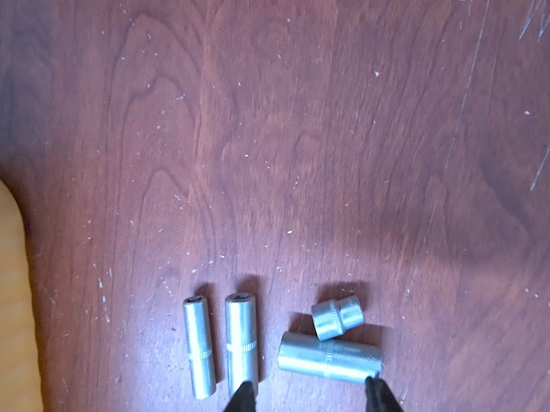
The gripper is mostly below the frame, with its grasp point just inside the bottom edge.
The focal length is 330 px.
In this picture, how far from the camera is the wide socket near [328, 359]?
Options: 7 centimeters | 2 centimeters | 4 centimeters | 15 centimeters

15 centimeters

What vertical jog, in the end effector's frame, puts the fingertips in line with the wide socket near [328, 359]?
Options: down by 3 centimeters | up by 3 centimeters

down by 3 centimeters

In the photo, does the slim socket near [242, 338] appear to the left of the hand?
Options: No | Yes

Yes

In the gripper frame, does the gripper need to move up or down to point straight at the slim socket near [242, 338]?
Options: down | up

down

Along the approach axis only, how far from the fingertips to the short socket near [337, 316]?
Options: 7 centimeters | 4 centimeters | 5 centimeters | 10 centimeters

5 centimeters

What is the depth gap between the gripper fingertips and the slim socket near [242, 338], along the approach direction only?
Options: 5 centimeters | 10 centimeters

5 centimeters

